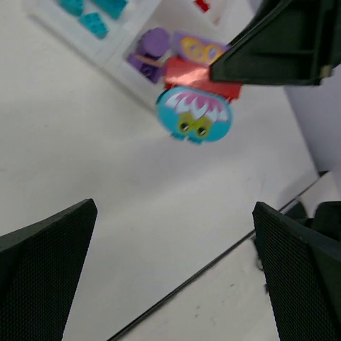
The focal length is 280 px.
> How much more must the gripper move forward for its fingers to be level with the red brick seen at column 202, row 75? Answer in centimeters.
About 11.6 cm
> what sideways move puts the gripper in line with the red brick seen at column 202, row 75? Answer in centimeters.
1.9 cm to the right
